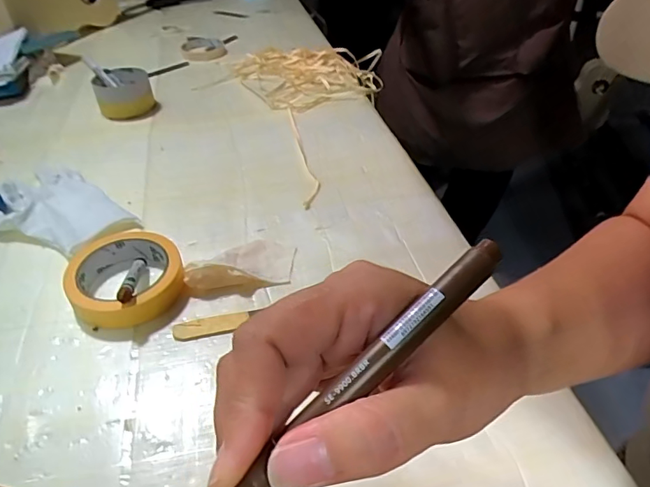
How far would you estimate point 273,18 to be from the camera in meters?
1.006

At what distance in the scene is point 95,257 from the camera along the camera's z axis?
462 mm

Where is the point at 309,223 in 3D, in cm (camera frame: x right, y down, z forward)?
(-1.7, -2.2, 52.4)

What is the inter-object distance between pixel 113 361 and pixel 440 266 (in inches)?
12.22

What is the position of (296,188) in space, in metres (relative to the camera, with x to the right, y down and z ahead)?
(-0.033, -0.065, 0.569)

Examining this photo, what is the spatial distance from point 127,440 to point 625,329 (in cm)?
32.1

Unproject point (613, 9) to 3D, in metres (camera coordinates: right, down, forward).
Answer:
(0.431, -0.350, 0.724)

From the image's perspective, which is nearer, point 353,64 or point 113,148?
point 113,148

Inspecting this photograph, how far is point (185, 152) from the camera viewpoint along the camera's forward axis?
63.0 cm

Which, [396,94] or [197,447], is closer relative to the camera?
[197,447]

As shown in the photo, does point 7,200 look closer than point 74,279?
No

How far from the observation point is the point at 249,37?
95.6cm

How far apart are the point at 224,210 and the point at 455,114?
725 mm

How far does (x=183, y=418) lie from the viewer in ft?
1.161

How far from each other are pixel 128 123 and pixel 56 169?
0.147m

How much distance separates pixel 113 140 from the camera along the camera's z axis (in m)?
0.673

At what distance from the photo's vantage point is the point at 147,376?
38.7 cm

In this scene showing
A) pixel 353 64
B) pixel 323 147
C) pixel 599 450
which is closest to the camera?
pixel 599 450

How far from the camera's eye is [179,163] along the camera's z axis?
0.610m

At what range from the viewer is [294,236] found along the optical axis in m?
0.506

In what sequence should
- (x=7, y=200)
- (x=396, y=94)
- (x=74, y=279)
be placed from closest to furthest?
1. (x=74, y=279)
2. (x=7, y=200)
3. (x=396, y=94)

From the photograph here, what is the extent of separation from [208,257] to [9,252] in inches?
8.29

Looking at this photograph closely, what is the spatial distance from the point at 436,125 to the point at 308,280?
0.775 meters
